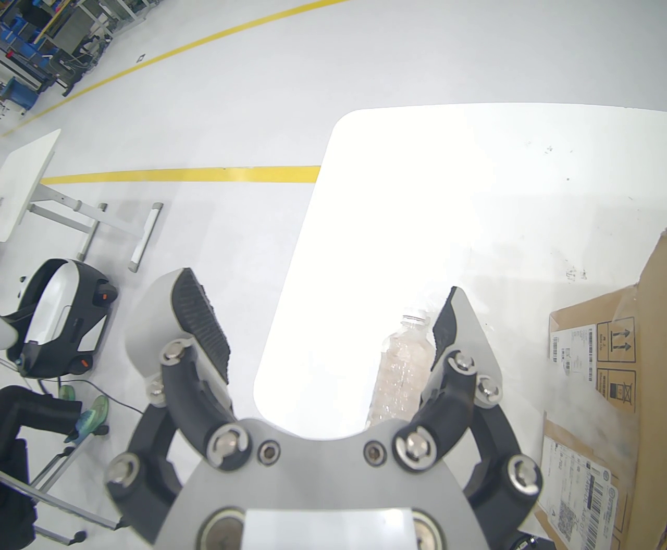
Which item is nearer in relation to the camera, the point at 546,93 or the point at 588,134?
the point at 588,134

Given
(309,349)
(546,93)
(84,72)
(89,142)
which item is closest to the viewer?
(309,349)

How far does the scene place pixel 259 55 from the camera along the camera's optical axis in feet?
5.728

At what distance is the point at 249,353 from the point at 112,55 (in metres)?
4.508

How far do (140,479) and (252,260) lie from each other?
1.208 m

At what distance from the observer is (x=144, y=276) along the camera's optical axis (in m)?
1.461

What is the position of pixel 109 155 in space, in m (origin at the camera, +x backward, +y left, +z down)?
(-2.069, 1.900, -1.078)

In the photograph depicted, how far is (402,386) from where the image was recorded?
0.319 meters

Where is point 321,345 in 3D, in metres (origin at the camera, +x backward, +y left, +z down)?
(-0.396, 0.005, 0.106)

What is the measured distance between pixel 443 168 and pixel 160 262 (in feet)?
5.144

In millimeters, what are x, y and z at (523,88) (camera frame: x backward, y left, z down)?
(-1026, -885, -845)

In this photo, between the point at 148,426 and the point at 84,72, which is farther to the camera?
the point at 84,72

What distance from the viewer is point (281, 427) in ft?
1.262

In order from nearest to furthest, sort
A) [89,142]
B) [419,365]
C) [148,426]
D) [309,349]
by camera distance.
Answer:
[148,426] → [419,365] → [309,349] → [89,142]

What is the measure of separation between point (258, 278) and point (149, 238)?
90.2 cm

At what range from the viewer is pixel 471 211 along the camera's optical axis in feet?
1.210

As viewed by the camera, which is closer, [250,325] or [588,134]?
[588,134]

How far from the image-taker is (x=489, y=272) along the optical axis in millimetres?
341

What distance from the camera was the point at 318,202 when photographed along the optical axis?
46.4 centimetres

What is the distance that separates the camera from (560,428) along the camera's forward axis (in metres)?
0.236

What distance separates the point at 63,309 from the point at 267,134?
1.508m

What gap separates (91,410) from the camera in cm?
130.9

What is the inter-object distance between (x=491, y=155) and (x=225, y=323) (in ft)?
3.816
